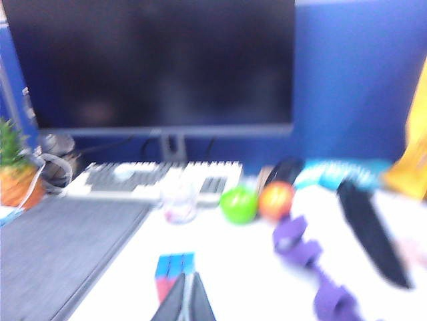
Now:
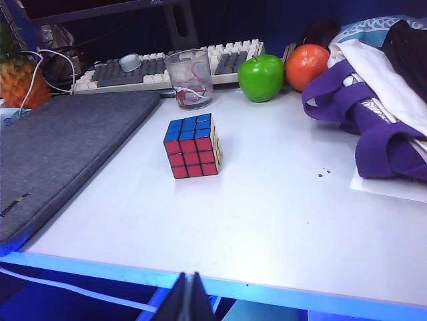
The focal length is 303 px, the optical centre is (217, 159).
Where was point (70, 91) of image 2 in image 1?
[63, 190]
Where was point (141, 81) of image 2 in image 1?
[133, 189]
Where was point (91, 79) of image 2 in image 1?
[86, 182]
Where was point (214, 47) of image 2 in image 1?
[200, 165]
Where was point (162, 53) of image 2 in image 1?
[154, 164]
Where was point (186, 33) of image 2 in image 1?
[177, 151]
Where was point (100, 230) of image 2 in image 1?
out of view
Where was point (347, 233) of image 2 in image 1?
out of view
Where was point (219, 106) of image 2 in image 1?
[202, 223]
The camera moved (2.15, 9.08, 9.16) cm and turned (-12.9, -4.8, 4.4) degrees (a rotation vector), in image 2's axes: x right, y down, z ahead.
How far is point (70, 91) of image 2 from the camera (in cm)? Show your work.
In image 1: (63, 190)
Lens distortion: small
Without the rotation = (63, 190) rotated by (12.9, 4.8, -4.4) degrees = (94, 132)
Parallax in y = 132 - 91 = 41 px
Pixels from centre = 132 - 159 = -27 px
Depth = (focal length · move down - pixels from centre · move ahead) / parallax = (303 · 9.08 - (-27) · 9.16) / 41 = (2751.24 - (-247.32)) / 41 = 2998.56 / 41 = 73.1 cm
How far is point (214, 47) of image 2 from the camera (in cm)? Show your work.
In image 1: (200, 165)
Lens distortion: small
Without the rotation = (200, 165) rotated by (12.9, 4.8, -4.4) degrees = (223, 96)
Parallax in y = 96 - 47 = 49 px
Pixels from centre = 96 - 159 = -63 px
Depth = (focal length · move down - pixels from centre · move ahead) / parallax = (303 · 9.08 - (-63) · 9.16) / 49 = (2751.24 - (-577.08)) / 49 = 3328.32 / 49 = 67.9 cm
